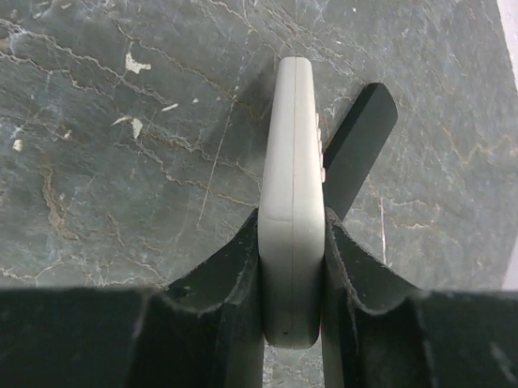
Estimate the white remote's real width, not how big it looks in the image.
0.6 inches.
From the camera, how far is the white remote?
4.1 inches.
